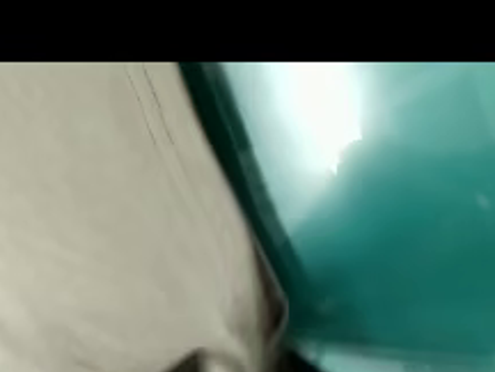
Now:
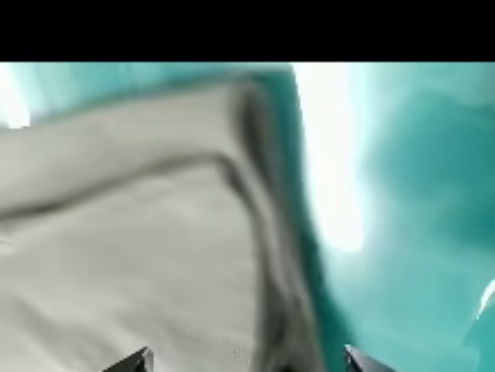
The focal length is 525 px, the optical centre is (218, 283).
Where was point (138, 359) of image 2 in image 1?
on the gripper
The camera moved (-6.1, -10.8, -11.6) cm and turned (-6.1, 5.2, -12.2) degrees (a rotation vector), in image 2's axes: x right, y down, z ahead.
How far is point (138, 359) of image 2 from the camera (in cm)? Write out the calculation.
In image 1: it moves with the camera, so can't triangulate
Estimated depth ≈ 15.8 cm
